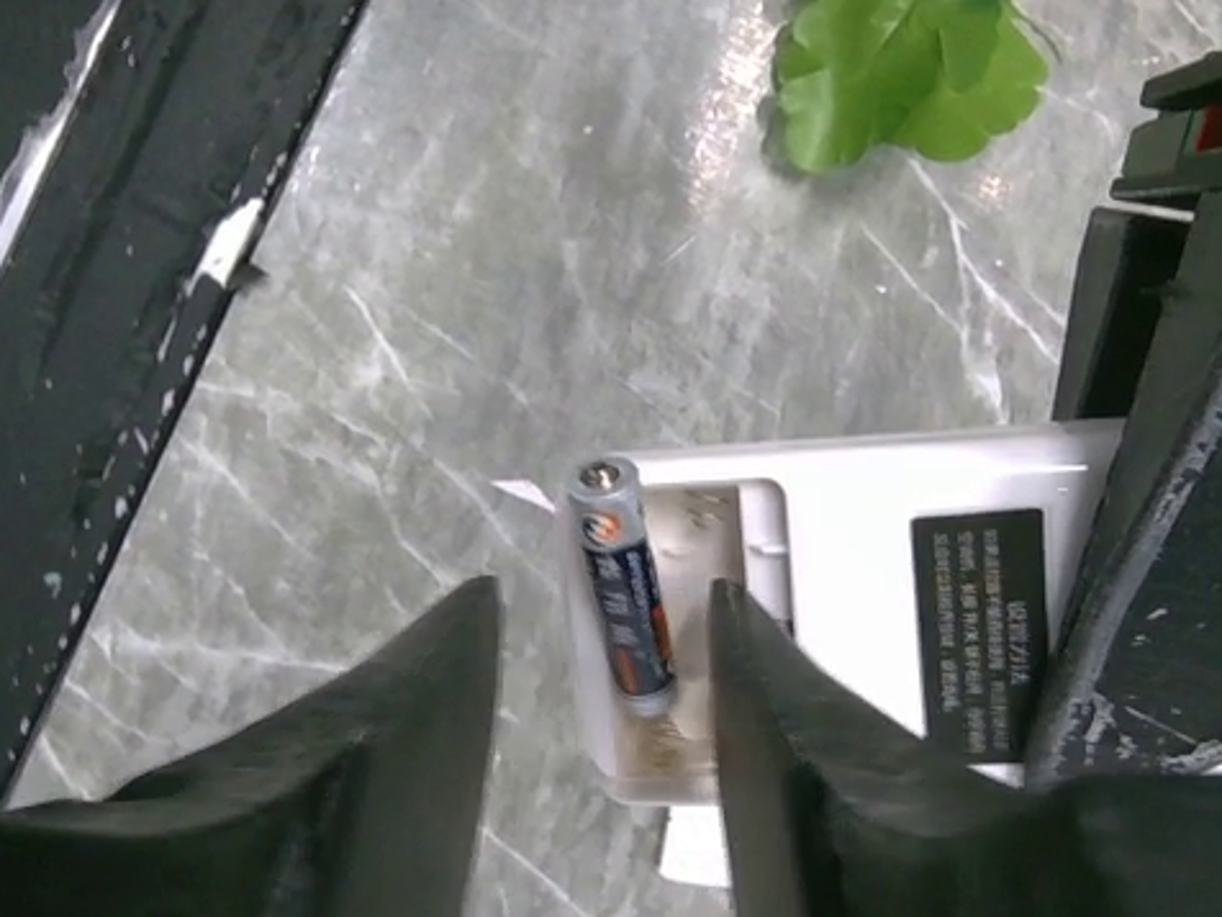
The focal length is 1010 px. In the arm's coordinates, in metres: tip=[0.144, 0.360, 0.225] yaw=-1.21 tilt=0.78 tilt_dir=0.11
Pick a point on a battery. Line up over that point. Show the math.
Battery: pixel (602, 494)
Where the gripper would land: (598, 607)
Gap right in the image: about -0.001 m
Gap up in the image: about 0.019 m
Image right, in the arm's axes = (cos(yaw), sin(yaw)) = (cos(-1.21), sin(-1.21)) = (0.353, -0.936)
Image up, in the arm's axes = (-sin(yaw), cos(yaw)) = (0.936, 0.353)
Move = gap right * image right + gap up * image up = -0.001 * (0.353, -0.936) + 0.019 * (0.936, 0.353) = (0.017, 0.008) m
Target = tip + move = (0.144, 0.360) + (0.017, 0.008) = (0.161, 0.368) m
Distance to move = sqrt(0.017^2 + 0.008^2) = 0.019 m
Already lined up (within 0.02 m)? 0.019 < 0.02, so yes
